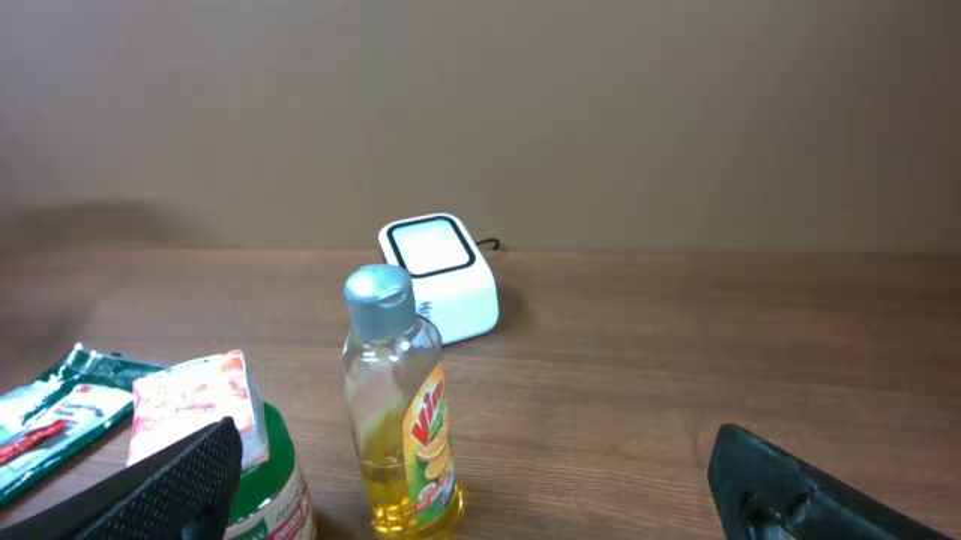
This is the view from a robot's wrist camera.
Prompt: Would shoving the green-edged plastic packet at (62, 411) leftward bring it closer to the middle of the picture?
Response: no

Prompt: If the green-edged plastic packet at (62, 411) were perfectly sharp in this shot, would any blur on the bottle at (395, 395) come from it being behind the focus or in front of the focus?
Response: in front of the focus

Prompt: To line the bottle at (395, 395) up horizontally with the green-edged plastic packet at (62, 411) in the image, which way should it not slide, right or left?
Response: right

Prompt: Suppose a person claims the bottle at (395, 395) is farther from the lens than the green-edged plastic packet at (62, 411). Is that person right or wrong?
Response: wrong

